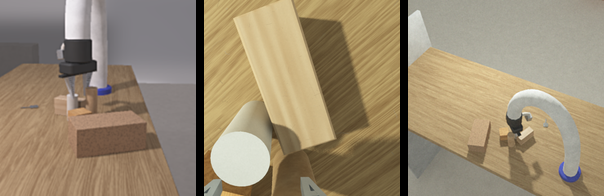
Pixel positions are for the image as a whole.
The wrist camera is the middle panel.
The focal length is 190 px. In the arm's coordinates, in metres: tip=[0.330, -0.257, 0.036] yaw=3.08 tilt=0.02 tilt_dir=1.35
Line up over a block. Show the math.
Block: pixel (286, 75)
Where the gripper would land: (267, 135)
Offset right in the picture ≈ 0.014 m
Offset up in the picture ≈ 0.051 m
Picture right, in the arm's axes = (cos(yaw), sin(yaw)) = (cos(3.08), sin(3.08)) = (-0.998, 0.062)
Picture up, in the arm's axes = (-sin(yaw), cos(yaw)) = (-0.062, -0.998)
Move = offset right × picture right + offset up × picture up = 0.014 × (-0.998, 0.062) + 0.051 × (-0.062, -0.998) = (-0.017, -0.050) m
New position = tip + move = (0.330, -0.257) + (-0.017, -0.050) = (0.313, -0.307) m
Distance to move = √((-0.017)² + (-0.050)²) = 0.053 m
Lined up before the move (within 0.02 m)? 0.053 ≥ 0.02, so no
